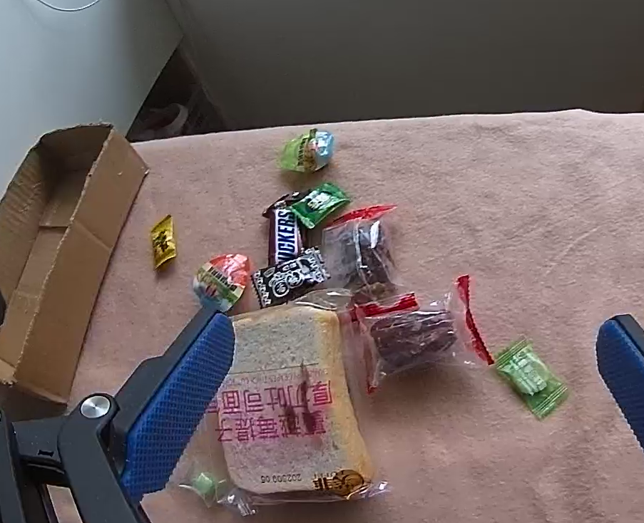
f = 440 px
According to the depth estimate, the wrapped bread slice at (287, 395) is 232 mm from the camera.
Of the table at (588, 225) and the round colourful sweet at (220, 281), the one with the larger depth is the round colourful sweet.
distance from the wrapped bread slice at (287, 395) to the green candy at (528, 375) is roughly 135 mm
